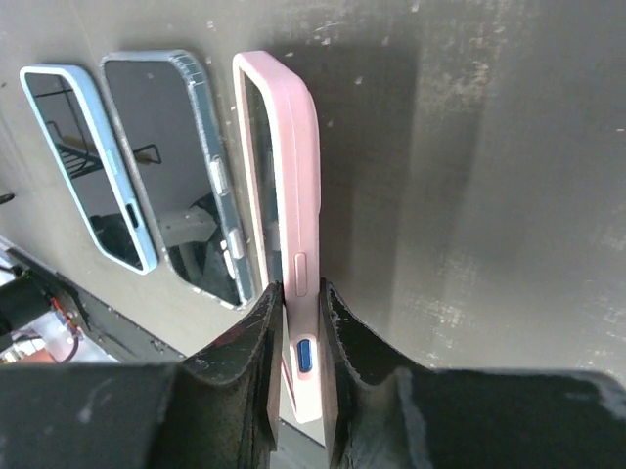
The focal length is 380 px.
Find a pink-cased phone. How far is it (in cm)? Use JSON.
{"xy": [288, 105], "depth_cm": 10.1}
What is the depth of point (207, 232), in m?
0.219
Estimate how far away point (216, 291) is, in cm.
25.0
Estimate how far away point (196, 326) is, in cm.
32.2
